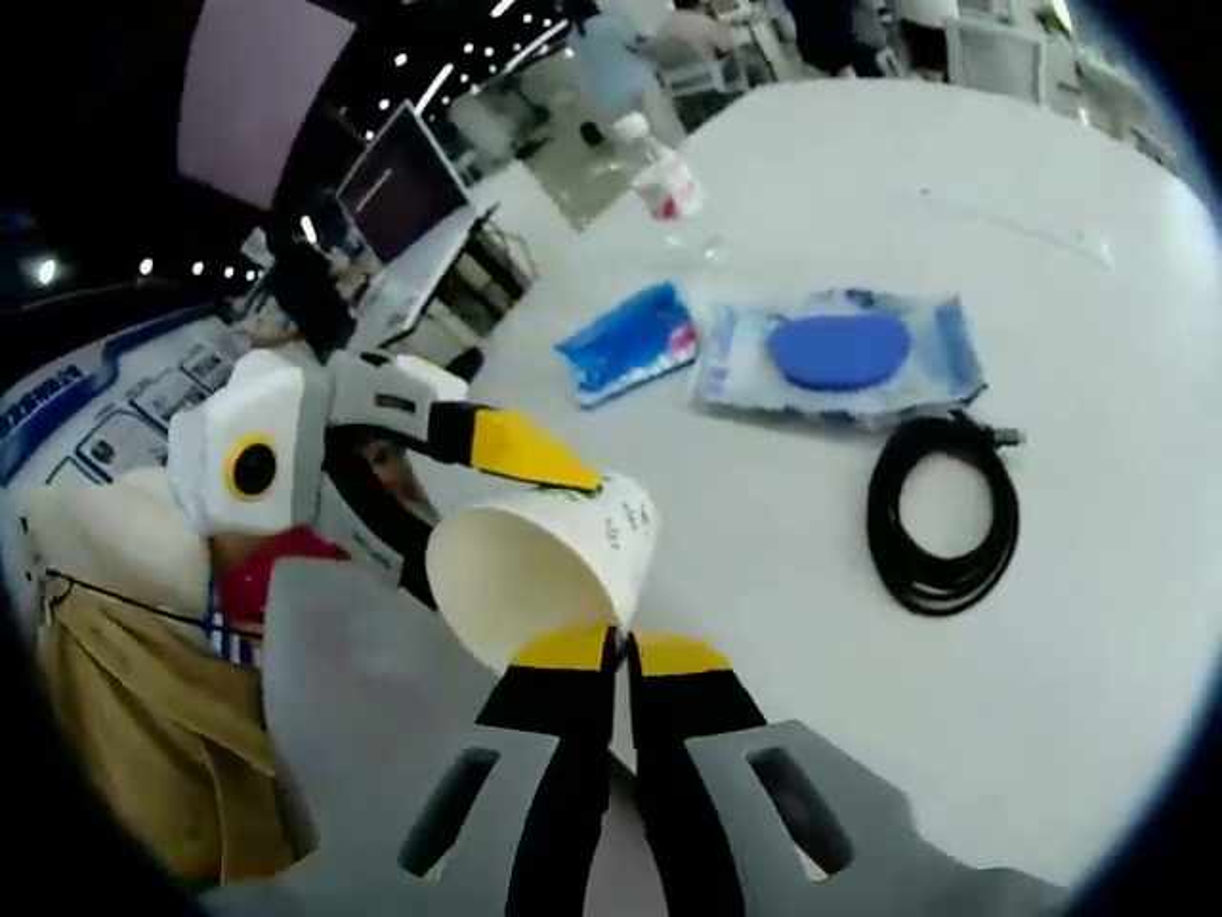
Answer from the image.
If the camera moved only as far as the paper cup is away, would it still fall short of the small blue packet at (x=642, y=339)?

yes

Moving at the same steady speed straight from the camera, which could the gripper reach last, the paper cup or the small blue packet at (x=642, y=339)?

the small blue packet

